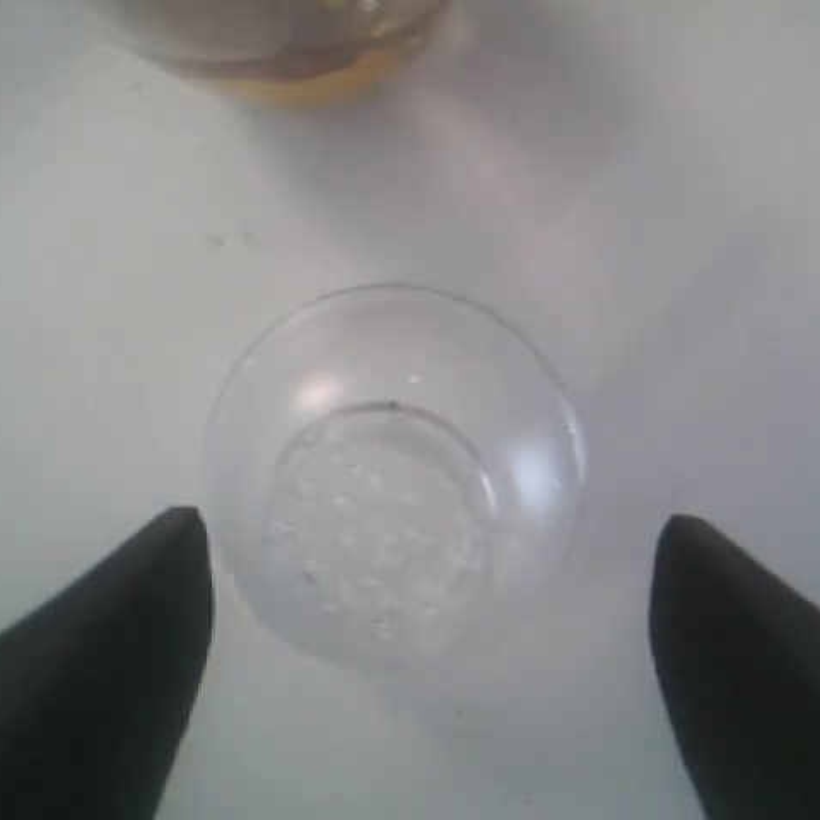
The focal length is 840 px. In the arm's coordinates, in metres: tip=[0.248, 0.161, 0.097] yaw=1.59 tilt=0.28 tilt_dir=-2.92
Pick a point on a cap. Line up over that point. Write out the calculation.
Cap: pixel (397, 475)
Going straight down, the gripper lands at: (443, 478)
Error right in the picture ≈ -0.011 m
Error up in the picture ≈ 0.000 m
Picture right, in the arm's axes = (cos(yaw), sin(yaw)) = (cos(1.59), sin(1.59)) = (-0.019, 1.000)
Picture up, in the arm's axes = (-sin(yaw), cos(yaw)) = (-1.000, -0.019)
Move = error right · picture right + error up · picture up = -0.011 · (-0.019, 1.000) + 0.000 · (-1.000, -0.019) = (0.000, -0.011) m
New position = tip + move = (0.248, 0.161) + (0.000, -0.011) = (0.248, 0.150) m
Distance to move = √(0.000² + (-0.011)²) = 0.011 m
Lined up before moving (within 0.02 m)? 0.011 < 0.02, so yes
